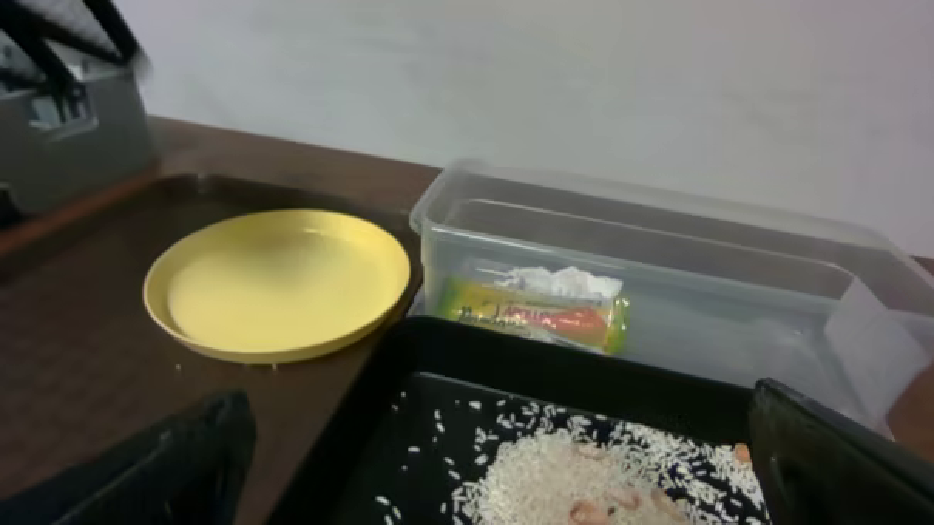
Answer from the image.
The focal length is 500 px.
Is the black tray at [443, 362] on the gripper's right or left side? left
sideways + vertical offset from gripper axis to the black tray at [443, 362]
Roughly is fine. 3 cm left, 13 cm down.
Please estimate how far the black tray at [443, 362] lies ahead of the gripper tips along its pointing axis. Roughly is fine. 19 cm forward.
